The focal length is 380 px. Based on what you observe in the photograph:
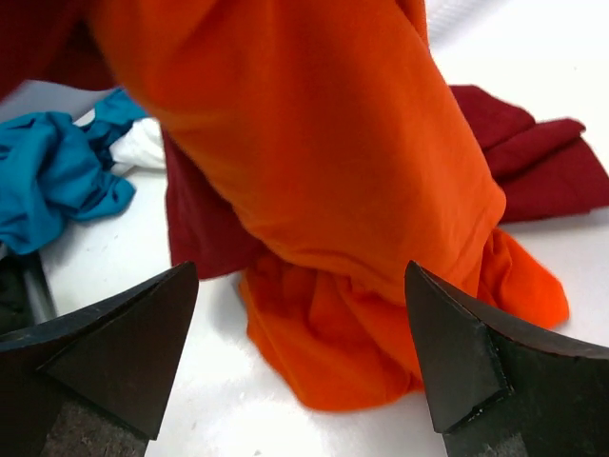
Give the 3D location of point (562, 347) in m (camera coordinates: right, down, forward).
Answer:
(0.047, 0.023, 0.070)

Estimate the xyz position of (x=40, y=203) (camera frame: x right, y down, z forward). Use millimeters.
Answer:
(-300, -26, 408)

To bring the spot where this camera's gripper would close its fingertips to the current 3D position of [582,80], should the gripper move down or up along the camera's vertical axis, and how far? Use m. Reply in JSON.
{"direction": "up", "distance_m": 0.157}

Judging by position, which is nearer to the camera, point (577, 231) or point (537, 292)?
point (537, 292)

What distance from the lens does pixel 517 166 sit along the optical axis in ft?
0.996

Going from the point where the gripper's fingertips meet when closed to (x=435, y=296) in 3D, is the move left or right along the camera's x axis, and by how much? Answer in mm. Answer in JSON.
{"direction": "right", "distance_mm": 42}

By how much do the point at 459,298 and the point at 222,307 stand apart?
268 mm

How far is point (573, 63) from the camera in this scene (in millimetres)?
363

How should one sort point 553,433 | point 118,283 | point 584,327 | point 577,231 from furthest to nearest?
point 118,283
point 577,231
point 584,327
point 553,433

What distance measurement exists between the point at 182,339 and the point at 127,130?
1.294 ft

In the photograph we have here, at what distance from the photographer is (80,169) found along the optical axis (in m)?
0.428

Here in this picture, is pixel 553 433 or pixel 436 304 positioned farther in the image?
pixel 436 304

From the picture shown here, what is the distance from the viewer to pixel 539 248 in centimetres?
28.4

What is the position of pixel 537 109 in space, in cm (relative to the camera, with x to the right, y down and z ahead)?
(21.1, -10.9, 34.8)

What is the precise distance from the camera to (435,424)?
0.112 metres

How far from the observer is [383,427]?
253 millimetres

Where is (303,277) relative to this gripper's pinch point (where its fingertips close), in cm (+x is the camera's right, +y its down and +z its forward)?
(-0.1, 1.9, 12.5)

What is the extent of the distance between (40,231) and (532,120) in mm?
513

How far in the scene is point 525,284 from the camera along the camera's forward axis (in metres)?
0.258

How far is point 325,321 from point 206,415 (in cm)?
12.8

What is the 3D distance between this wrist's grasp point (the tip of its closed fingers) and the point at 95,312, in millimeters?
75

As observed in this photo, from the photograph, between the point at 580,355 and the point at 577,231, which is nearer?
the point at 580,355

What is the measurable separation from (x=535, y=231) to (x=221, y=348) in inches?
10.74

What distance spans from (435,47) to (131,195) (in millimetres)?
396

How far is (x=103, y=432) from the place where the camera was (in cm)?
8.5

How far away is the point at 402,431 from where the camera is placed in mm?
249

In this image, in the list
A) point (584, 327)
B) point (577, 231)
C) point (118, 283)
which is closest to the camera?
point (584, 327)
